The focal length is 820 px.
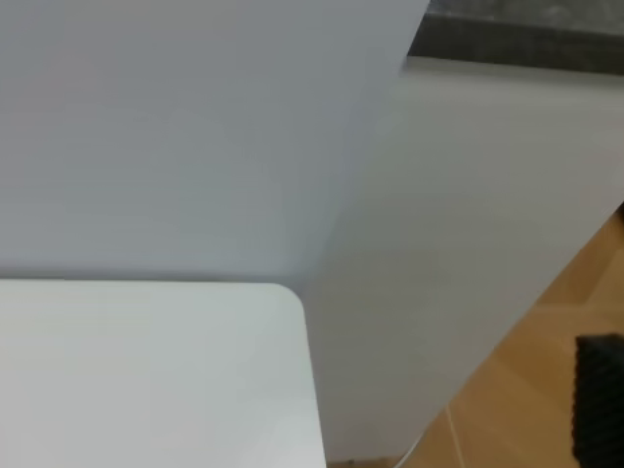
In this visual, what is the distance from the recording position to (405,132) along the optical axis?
661 millimetres

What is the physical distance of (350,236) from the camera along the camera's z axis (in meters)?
0.784

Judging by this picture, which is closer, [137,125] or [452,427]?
[137,125]

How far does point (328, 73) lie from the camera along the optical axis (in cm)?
54.1

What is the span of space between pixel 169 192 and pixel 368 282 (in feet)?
0.919

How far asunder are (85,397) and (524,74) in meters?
0.424

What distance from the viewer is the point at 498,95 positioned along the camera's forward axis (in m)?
0.638

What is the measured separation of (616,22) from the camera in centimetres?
60.5

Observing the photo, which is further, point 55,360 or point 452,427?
point 452,427

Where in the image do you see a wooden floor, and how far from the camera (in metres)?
[510,444], 1.565 metres

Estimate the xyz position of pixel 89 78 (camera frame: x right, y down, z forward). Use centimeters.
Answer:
(-14.4, -10.1, 53.3)

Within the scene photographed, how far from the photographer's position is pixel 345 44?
0.523 metres

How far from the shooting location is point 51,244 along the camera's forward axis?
69.0cm

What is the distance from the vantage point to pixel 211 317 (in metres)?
0.721

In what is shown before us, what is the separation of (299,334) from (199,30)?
31.9cm

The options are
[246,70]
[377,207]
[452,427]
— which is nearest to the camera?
[246,70]

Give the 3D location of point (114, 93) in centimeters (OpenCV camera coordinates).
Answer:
(-13.1, -9.4, 54.6)

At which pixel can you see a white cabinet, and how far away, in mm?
[497,215], 789 mm

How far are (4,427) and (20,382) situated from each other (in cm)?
3.7
